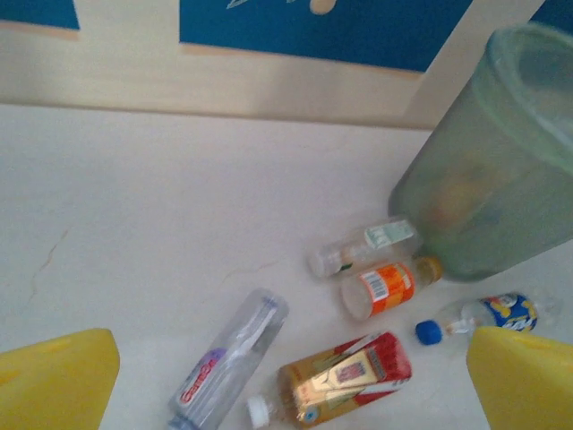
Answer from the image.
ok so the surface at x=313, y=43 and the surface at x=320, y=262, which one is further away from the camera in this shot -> the surface at x=313, y=43
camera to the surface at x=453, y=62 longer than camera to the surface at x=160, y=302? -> yes
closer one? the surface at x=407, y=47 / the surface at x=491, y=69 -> the surface at x=491, y=69
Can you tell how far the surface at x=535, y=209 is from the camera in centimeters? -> approximately 38.1cm
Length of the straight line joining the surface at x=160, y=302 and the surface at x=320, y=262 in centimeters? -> approximately 20.3cm
